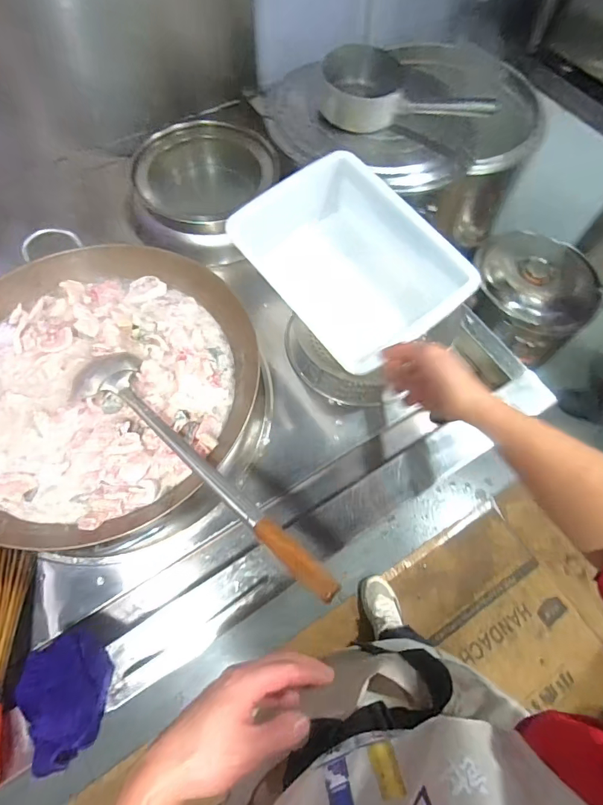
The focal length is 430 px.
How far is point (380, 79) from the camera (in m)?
0.91
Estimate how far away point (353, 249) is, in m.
0.70
